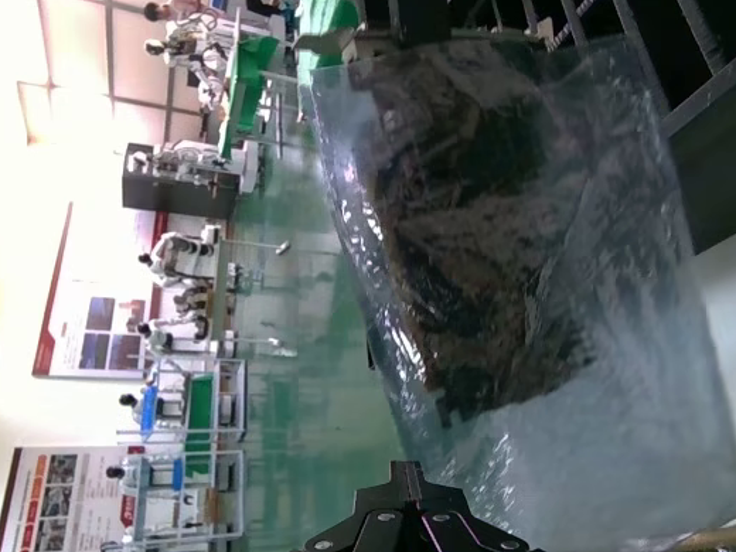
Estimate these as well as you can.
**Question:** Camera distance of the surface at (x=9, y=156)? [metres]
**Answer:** ~7.05 meters.

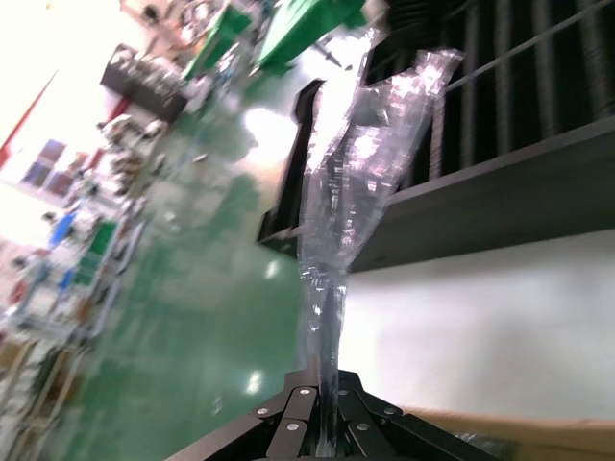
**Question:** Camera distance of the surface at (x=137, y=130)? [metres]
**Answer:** ~4.39 meters.

